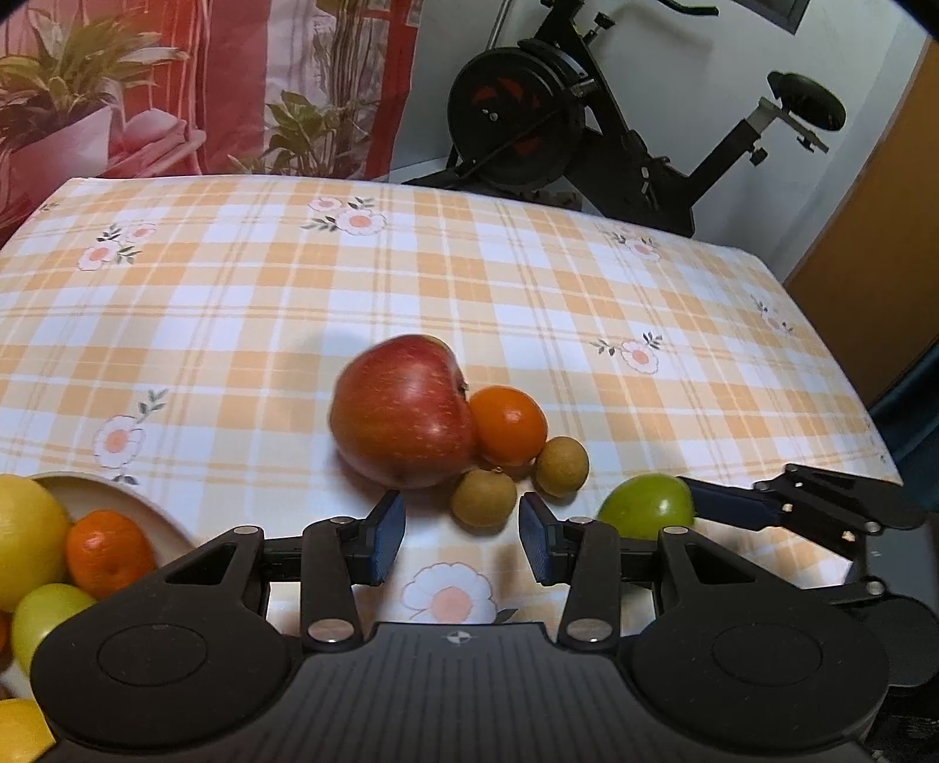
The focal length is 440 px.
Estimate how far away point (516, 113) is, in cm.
106.4
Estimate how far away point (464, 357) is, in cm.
24.9
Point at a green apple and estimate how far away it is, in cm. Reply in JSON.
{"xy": [644, 504], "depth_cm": 16.4}
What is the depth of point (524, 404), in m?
0.20
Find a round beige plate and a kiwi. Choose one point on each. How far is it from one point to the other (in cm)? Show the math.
Round beige plate: pixel (128, 504), depth ≈ 13.0 cm
Kiwi: pixel (484, 496), depth ≈ 17.7 cm
Offset across the image ≈ 13.8 cm
Depth offset = 17.7 - 13.0 = 4.7 cm
Straight-line distance = sqrt(offset across the image^2 + depth offset^2) = sqrt(13.8^2 + 4.7^2) = 14.6 cm
